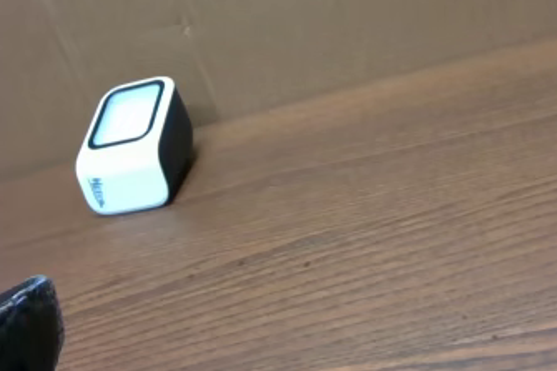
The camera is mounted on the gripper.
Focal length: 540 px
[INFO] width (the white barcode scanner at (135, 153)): 11.5 cm
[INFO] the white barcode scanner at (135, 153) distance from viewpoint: 49.8 cm
